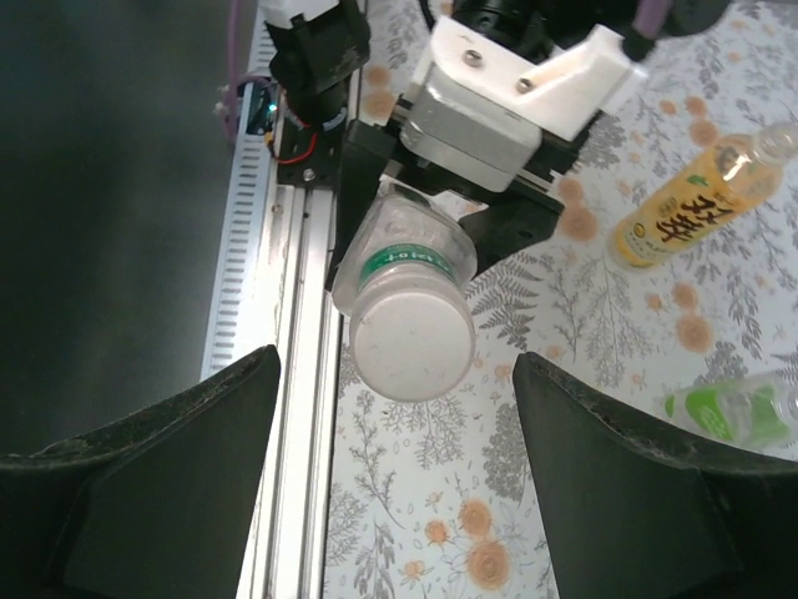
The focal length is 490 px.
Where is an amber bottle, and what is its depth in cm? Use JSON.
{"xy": [698, 206], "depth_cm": 41.2}
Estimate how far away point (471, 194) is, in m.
0.242
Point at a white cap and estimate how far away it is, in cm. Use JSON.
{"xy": [412, 331], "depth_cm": 14.8}
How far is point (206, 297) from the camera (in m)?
0.493
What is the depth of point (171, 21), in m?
0.583
